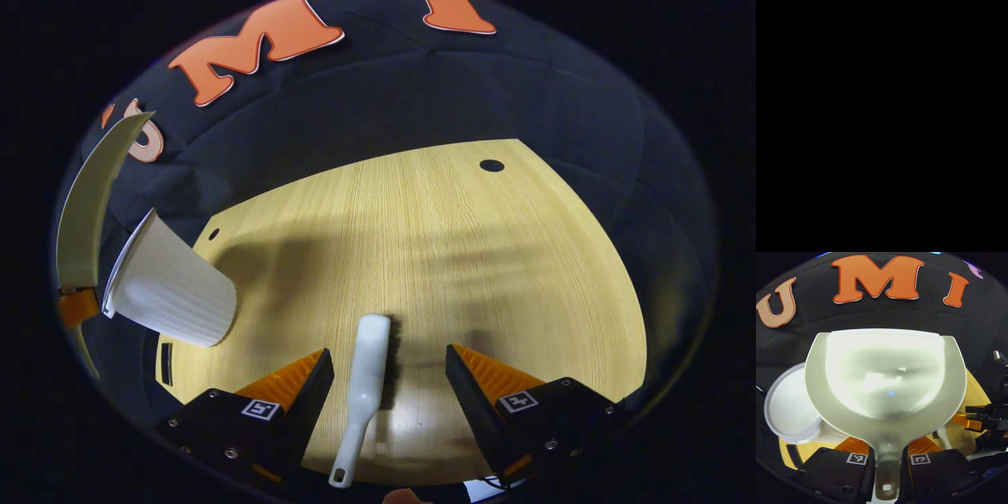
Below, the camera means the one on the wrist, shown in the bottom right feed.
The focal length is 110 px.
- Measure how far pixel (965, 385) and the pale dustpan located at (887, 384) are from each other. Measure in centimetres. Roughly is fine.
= 10
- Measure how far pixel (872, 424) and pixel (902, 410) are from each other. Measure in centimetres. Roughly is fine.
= 4
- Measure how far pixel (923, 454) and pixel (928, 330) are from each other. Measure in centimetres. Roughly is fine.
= 63
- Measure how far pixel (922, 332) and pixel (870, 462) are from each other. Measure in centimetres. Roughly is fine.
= 19
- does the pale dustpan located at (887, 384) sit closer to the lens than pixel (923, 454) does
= No
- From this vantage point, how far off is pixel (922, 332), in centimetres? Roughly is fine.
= 14
